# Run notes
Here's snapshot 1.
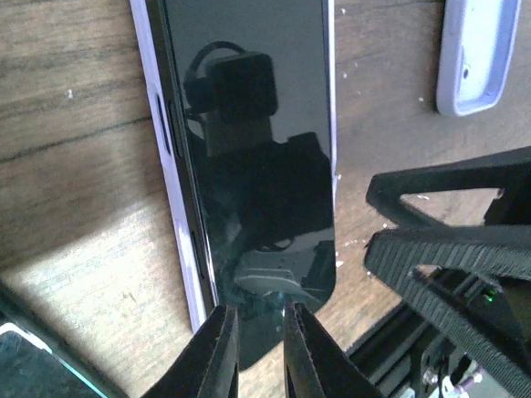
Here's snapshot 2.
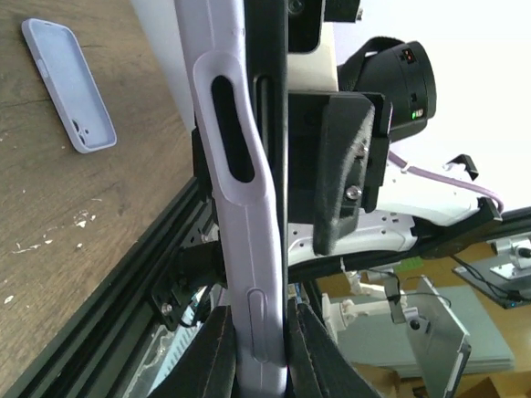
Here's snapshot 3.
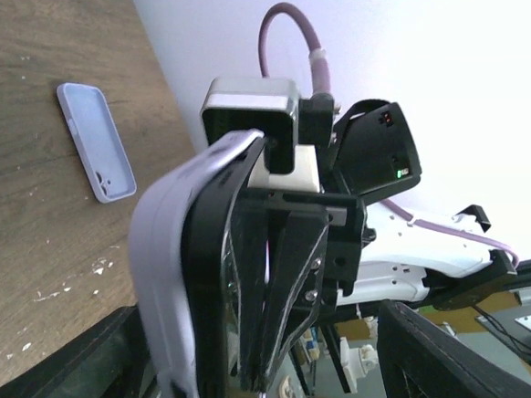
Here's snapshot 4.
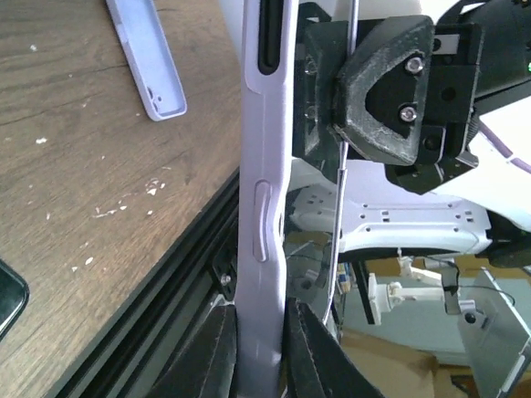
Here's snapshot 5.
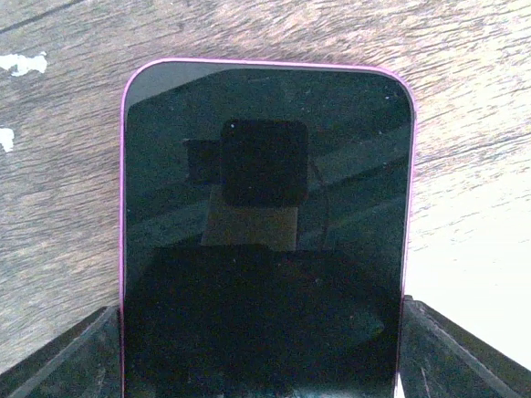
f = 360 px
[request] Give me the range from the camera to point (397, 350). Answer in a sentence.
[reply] The estimated depth of point (397, 350) from the camera is 3.6 inches.
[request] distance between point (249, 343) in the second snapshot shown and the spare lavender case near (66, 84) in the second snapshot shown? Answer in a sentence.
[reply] Point (249, 343) in the second snapshot shown and the spare lavender case near (66, 84) in the second snapshot shown sit about 17.3 inches from each other.
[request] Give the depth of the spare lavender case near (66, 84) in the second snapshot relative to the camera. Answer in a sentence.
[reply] Seen from the camera, the spare lavender case near (66, 84) in the second snapshot lies at a depth of 16.1 inches.
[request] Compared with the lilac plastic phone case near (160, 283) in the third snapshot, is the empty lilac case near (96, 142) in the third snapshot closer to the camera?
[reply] no
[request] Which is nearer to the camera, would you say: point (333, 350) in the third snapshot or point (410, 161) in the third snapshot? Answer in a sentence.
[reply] In the comparison between point (333, 350) in the third snapshot and point (410, 161) in the third snapshot, the closer to the camera is point (410, 161) in the third snapshot.
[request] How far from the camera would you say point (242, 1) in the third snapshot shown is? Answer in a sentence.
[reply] Point (242, 1) in the third snapshot shown lies at roughly 27.2 inches from the camera.
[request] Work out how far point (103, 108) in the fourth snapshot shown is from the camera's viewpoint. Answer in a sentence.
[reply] The distance between the lens and point (103, 108) in the fourth snapshot shown is 13.6 inches.
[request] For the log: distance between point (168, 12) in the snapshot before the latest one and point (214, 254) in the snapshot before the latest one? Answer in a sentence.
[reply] The estimated distance from point (214, 254) in the snapshot before the latest one to point (168, 12) in the snapshot before the latest one is 13.2 inches.
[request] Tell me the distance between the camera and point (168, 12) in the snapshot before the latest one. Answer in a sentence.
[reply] The distance from the camera to point (168, 12) in the snapshot before the latest one is 19.0 inches.
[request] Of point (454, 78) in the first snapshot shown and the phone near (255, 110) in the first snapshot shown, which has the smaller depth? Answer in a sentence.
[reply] Looking at point (454, 78) in the first snapshot shown and the phone near (255, 110) in the first snapshot shown, what sits nearer the lens is the phone near (255, 110) in the first snapshot shown.
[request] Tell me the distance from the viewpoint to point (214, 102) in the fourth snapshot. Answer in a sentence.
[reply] Point (214, 102) in the fourth snapshot appears at a camera distance of 22.2 inches.
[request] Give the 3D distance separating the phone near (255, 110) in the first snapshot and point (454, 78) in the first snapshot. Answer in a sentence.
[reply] A straight line from the phone near (255, 110) in the first snapshot to point (454, 78) in the first snapshot would be 5.9 inches long.
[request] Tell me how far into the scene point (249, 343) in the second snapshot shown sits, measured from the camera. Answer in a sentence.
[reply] Point (249, 343) in the second snapshot shown has a depth from the camera of 2.8 inches.
